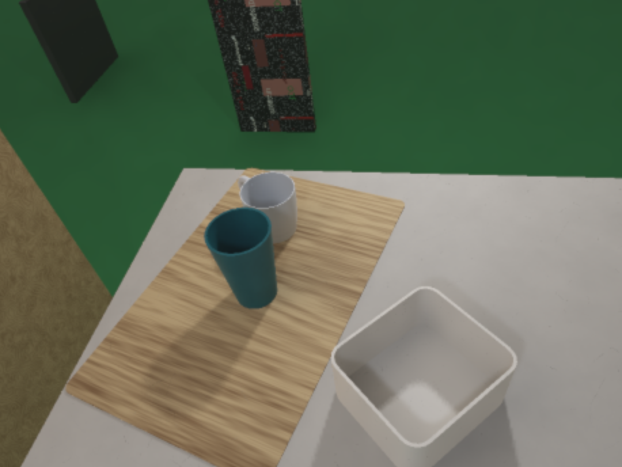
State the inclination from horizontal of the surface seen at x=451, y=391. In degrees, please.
0°

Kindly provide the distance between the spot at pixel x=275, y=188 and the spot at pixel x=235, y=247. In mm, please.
128 millimeters

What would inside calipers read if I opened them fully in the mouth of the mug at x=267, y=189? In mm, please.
70 millimeters

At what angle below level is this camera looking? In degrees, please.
45°

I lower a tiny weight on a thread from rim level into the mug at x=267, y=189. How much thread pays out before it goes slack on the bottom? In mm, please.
66 millimeters

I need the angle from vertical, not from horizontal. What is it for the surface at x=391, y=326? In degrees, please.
0°

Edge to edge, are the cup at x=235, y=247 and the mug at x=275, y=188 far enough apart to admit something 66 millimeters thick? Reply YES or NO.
NO

